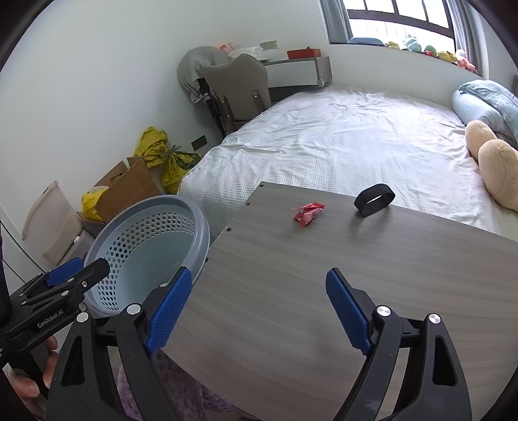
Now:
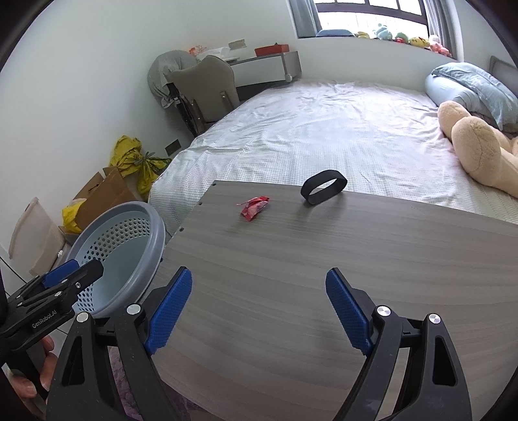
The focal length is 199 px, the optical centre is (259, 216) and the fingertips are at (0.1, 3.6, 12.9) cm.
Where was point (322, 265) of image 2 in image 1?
[371, 274]
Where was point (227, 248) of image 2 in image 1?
[281, 252]
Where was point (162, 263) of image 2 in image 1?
[207, 263]
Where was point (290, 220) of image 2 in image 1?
[343, 228]
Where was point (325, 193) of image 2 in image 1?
[375, 206]
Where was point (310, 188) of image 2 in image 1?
[364, 200]
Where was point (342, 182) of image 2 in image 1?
[390, 196]
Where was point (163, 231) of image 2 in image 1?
[208, 230]
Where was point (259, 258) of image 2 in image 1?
[315, 264]
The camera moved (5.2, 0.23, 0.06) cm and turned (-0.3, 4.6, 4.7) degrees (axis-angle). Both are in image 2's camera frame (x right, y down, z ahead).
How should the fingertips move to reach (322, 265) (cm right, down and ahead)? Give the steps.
In image 1: (371, 274)
Lens distortion: too large to triangulate
Depth ≈ 20.3 cm
Right of the camera ≈ 6.8 cm
Down from the camera ≈ 5.2 cm
From the fingertips = (right, down, depth) - fingertips = (6.8, 5.2, 20.3) - (0.1, 3.6, 12.9) = (6.7, 1.6, 7.4) cm
If I closed now, would that point be between the fingertips? no
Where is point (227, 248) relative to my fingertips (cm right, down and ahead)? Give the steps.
In image 1: (281, 252)
Lens distortion: small
Without the rotation = (281, 252) rotated by (0.3, -4.6, -4.7) degrees = (268, 249)
Parallax in x = 268 - 227 = 41 px
Pixels from centre = 268 - 259 = 9 px
Depth = (focal length × move right - pixels from centre × move ahead) / parallax = (199 × 5.2 - 9 × 0.06) / 41 = (1034.8 - 0.54) / 41 = 1034.26 / 41 = 25.2 cm
Right of the camera = (x - centre x) × depth / focal length = (227 - 259) × 25.2 / 199 = -4.1 cm
Down from the camera = (y - centre y) × depth / focal length = (248 - 216) × 25.2 / 199 = 4.1 cm
From the fingertips = (right, down, depth) - fingertips = (-4.1, 4.1, 25.2) - (0.1, 3.6, 12.9) = (-4.2, 0.5, 12.3) cm
If I closed now, would that point be between the fingertips? no
